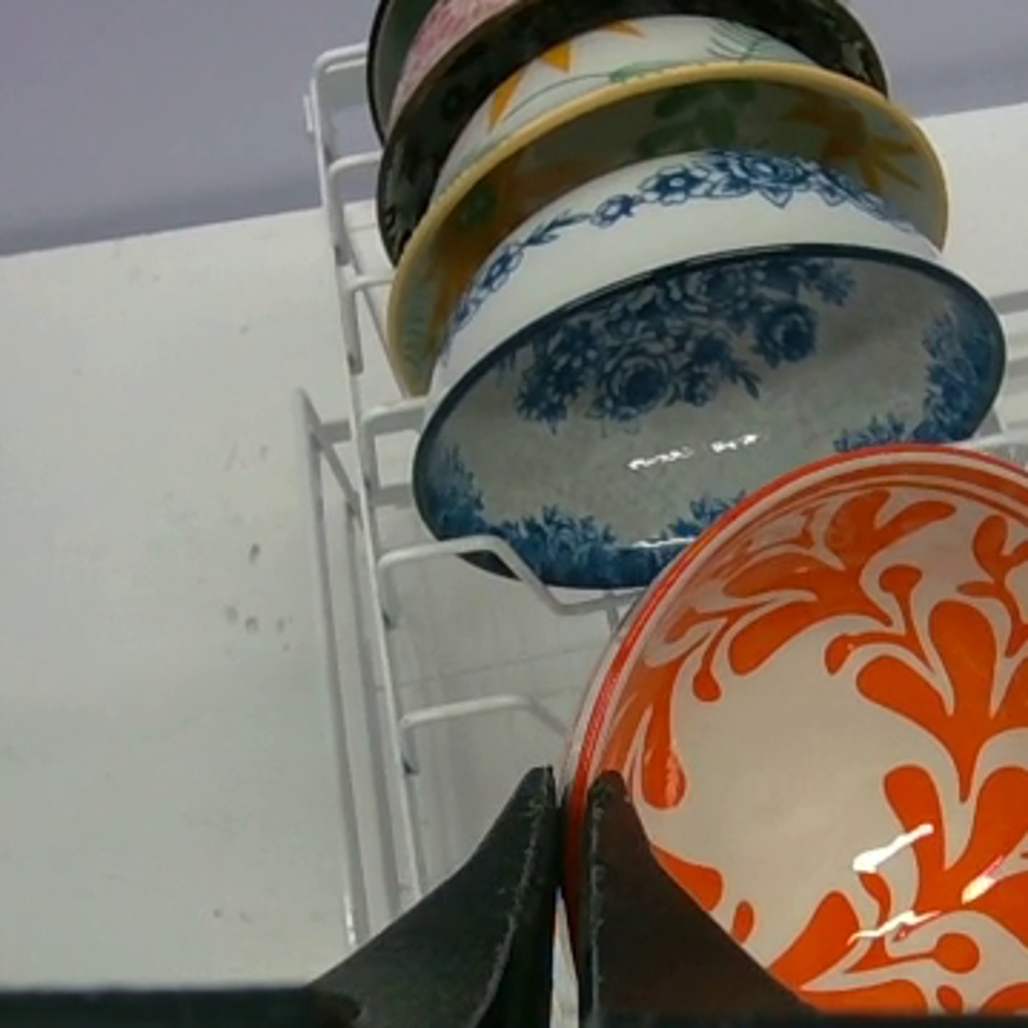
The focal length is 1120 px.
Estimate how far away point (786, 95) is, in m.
0.199
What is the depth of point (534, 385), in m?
0.249
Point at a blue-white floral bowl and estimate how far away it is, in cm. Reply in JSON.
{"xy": [714, 322], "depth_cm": 25.6}
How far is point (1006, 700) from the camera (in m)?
0.197
